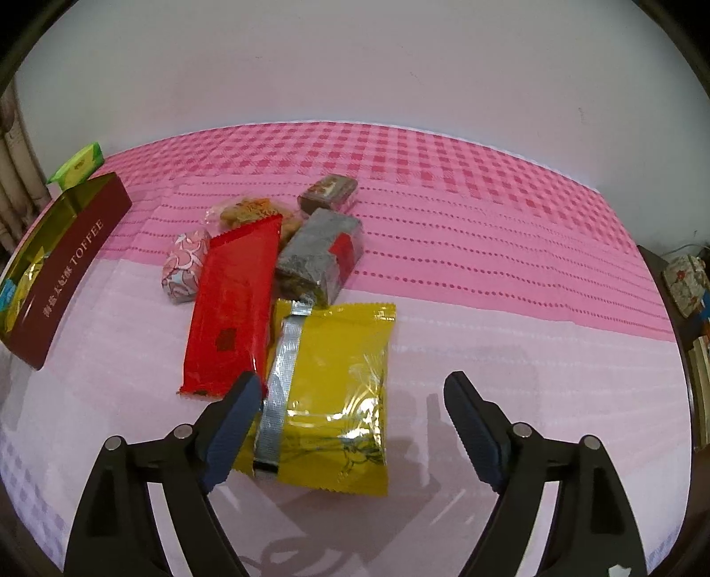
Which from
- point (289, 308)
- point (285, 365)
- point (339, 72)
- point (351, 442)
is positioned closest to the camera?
point (351, 442)

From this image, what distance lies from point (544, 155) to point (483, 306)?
1.144 ft

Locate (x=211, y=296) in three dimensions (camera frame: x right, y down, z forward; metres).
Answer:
(-0.083, -0.003, 0.144)

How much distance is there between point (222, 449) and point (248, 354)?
0.188 feet

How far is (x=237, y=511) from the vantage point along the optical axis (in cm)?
9.7

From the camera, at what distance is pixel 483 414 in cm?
7.7

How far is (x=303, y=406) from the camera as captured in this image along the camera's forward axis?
0.110 m

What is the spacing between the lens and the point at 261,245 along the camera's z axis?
5.99 inches

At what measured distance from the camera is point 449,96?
0.927 feet

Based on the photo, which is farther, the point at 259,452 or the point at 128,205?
the point at 128,205

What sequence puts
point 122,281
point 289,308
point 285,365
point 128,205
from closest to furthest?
point 285,365, point 289,308, point 122,281, point 128,205

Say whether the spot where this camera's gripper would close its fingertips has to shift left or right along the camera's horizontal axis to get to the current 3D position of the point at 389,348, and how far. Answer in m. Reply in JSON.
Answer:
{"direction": "right", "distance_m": 0.019}

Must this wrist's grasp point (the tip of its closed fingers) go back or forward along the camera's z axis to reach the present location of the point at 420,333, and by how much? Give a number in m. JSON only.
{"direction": "forward", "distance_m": 0.028}

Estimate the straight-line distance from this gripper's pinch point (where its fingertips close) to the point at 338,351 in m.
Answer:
0.015

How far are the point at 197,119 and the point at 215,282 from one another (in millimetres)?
398

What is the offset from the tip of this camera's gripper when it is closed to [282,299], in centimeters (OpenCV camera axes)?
(-4.3, -3.7, 3.0)

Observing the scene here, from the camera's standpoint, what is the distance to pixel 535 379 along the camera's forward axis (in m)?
0.139

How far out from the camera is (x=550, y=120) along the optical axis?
0.858ft

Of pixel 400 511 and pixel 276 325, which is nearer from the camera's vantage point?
pixel 400 511

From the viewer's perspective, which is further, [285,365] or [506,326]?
[506,326]

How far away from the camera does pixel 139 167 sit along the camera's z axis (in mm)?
297

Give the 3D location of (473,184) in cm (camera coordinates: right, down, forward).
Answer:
(12.8, -12.5, 25.4)

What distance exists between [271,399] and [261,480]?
0.046m

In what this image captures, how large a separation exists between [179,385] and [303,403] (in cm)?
8.4

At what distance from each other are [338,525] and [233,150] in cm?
39.0

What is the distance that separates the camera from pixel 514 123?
287 mm

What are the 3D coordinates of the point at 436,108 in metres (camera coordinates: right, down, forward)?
(0.116, -0.271, 0.302)
